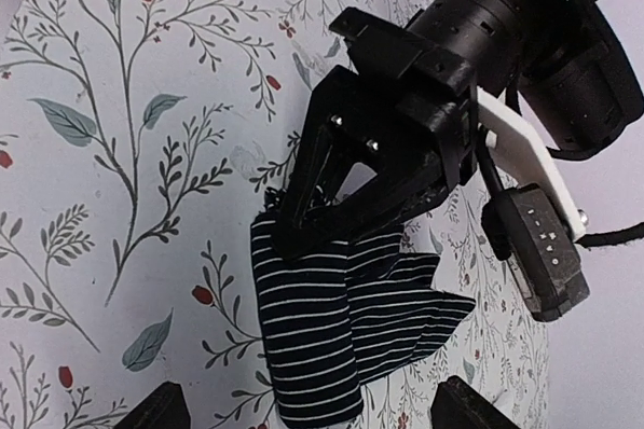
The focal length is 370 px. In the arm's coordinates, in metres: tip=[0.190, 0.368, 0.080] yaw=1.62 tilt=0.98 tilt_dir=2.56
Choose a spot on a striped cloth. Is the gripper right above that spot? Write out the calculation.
Striped cloth: at (351, 313)
Going straight down, the gripper lands at: (200, 372)
Offset right in the image ≈ 0.074 m
Offset up in the image ≈ 0.026 m
Image right, in the arm's axes = (cos(yaw), sin(yaw)) = (cos(1.62), sin(1.62)) = (-0.049, 0.999)
Image up, in the arm's axes = (-sin(yaw), cos(yaw)) = (-0.999, -0.049)
Move = offset right × image right + offset up × image up = 0.074 × (-0.049, 0.999) + 0.026 × (-0.999, -0.049) = (-0.030, 0.073) m
Goal = tip + move = (0.190, 0.368) + (-0.030, 0.073) = (0.160, 0.441) m
Distance to move = √((-0.030)² + 0.073²) = 0.079 m
Lined up (within 0.02 m)? 0.079 ≥ 0.02, so no
